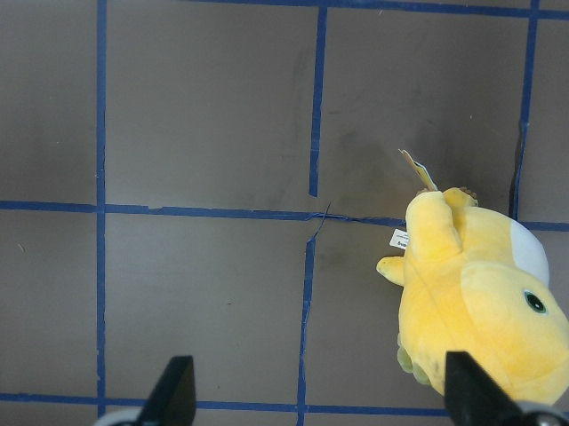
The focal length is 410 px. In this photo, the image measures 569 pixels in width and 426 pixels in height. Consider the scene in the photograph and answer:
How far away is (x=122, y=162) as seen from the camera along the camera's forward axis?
46.7 cm

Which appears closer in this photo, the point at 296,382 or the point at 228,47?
the point at 228,47

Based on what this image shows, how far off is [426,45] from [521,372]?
13.56 inches

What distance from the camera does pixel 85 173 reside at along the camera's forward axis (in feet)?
1.532

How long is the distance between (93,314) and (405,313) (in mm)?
358

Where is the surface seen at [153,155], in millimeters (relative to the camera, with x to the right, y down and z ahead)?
(-149, -66, 466)

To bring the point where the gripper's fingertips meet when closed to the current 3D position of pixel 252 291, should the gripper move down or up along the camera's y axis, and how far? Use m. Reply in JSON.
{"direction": "down", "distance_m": 0.033}

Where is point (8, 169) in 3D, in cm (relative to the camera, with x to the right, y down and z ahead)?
(-31.4, -5.0, 46.5)

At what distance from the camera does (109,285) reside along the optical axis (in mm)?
482

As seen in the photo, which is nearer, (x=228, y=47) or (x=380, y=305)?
(x=228, y=47)

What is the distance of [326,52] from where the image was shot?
455 millimetres

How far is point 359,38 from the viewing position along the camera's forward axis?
0.454 metres

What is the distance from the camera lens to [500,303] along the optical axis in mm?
285

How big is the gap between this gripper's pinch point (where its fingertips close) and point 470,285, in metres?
0.185

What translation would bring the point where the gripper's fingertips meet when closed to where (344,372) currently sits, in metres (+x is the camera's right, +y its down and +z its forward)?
(0.059, 0.133, 0.336)

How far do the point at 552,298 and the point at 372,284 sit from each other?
0.684 ft

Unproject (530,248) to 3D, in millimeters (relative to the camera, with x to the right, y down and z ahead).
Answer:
(203, 28, 342)

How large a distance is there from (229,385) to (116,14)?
0.444 meters

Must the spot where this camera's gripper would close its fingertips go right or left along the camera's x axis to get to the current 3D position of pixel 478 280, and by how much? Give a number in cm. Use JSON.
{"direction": "right", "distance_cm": 12.7}

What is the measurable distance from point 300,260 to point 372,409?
0.205 meters

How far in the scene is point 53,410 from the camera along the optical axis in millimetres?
498

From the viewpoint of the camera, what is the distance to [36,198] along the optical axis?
469 millimetres

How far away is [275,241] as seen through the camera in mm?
478

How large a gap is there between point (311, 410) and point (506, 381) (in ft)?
0.927
